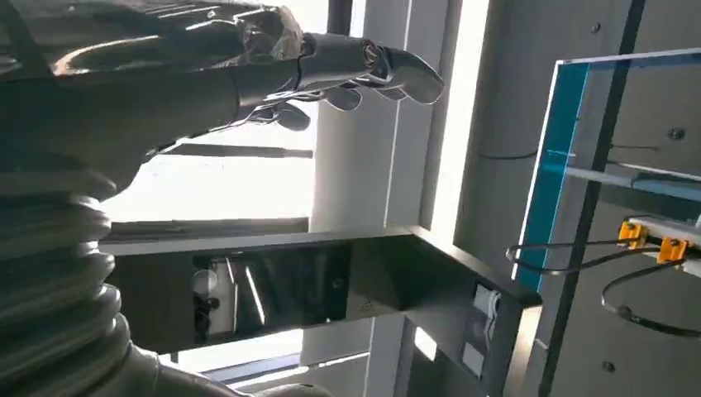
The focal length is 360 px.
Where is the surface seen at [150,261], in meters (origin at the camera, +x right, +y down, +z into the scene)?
(-0.249, 0.075, 0.425)

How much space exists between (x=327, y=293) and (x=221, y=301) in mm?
151

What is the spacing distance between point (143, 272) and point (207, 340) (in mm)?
127

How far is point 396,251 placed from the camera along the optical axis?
567 mm

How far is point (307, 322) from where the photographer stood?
528 millimetres

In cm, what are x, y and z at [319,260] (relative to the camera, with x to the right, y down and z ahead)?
(-5.3, 8.7, 51.5)

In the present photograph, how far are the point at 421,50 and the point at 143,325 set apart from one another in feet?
7.310

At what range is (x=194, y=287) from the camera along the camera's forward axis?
1.485 feet

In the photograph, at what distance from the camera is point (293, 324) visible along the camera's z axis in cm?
52.0

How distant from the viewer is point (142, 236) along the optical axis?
2399 mm

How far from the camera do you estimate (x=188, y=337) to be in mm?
464

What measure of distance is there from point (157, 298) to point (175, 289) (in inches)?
0.89

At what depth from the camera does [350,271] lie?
54.0 centimetres

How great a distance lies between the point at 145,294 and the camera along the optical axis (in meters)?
0.431

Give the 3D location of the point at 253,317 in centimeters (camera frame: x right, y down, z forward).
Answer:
(-14.3, 16.3, 49.3)

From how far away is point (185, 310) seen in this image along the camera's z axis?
0.454 metres

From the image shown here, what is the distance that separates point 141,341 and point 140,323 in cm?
2.5
